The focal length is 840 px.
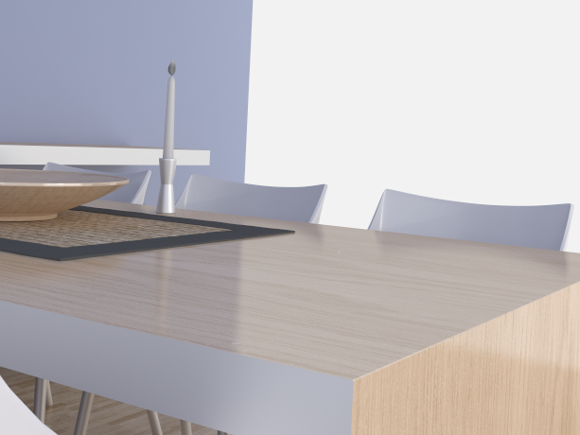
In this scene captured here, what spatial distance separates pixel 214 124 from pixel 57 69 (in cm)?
105

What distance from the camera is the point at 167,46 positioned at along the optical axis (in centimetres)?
386

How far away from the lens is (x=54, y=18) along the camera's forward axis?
329 centimetres

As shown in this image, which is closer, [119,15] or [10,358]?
[10,358]

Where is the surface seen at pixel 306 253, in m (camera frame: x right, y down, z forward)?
(0.03, 0.06, 1.33)

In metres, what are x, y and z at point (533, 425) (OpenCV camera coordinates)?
(0.29, 0.25, 1.04)

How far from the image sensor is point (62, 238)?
4.42ft

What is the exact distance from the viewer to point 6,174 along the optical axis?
1844 millimetres

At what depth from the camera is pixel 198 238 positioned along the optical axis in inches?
55.9

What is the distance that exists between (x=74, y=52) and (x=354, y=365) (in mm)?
2978

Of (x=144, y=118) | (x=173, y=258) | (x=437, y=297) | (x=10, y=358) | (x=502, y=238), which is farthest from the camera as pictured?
(x=144, y=118)

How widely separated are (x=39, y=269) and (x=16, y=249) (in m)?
0.16

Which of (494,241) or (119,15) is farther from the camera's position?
(119,15)

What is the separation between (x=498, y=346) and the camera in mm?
909

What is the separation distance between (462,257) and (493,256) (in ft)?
0.22

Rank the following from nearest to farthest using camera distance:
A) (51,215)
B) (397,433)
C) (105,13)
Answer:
(397,433) < (51,215) < (105,13)

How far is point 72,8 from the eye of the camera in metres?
3.36

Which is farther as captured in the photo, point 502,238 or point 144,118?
point 144,118

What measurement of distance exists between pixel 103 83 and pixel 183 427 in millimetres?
1699

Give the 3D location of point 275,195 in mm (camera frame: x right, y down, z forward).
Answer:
(-38, -59, 2224)

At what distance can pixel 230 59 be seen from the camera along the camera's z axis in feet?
14.0

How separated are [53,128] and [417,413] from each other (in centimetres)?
286

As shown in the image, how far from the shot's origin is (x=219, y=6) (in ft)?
13.6
